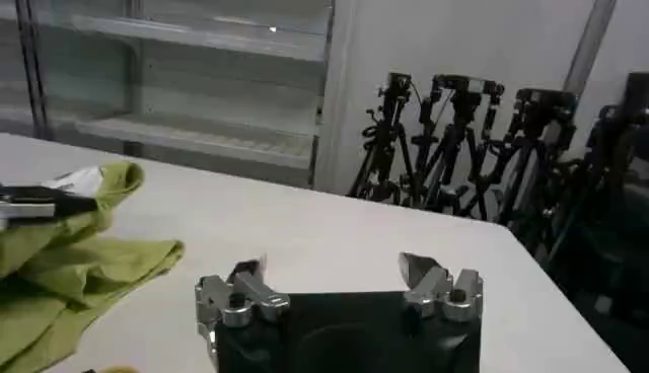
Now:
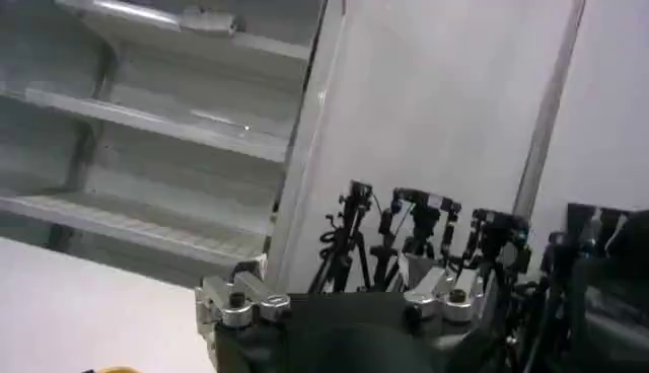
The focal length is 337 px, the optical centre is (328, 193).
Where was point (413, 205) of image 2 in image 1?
[453, 91]
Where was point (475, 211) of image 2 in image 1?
[519, 92]
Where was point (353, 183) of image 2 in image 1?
[392, 75]
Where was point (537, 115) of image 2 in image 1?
out of view
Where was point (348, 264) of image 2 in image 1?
[390, 153]
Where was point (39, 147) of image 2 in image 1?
[95, 74]
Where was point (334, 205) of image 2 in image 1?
[374, 99]
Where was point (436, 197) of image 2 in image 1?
[477, 81]
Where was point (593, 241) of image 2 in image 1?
[646, 112]
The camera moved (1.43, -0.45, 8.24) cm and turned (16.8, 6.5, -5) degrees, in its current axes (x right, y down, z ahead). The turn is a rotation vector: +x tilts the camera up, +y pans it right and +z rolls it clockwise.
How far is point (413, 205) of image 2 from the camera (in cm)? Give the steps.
Same point in image 1: (453, 91)
Lens distortion: small
Corrected for the turn = (453, 91) rotated by (-16.8, -6.5, 5) degrees = (411, 203)
Shift in x = 411 − 413 = -2 px, too small to triangulate
Estimated depth ≈ 126.2 cm
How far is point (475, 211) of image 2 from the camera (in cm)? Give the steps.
Same point in image 1: (519, 92)
Lens distortion: small
Corrected for the turn = (519, 92) rotated by (-16.8, -6.5, 5) degrees = (469, 210)
Shift in x = 469 − 475 = -6 px, too small to triangulate
Estimated depth ≈ 135.4 cm
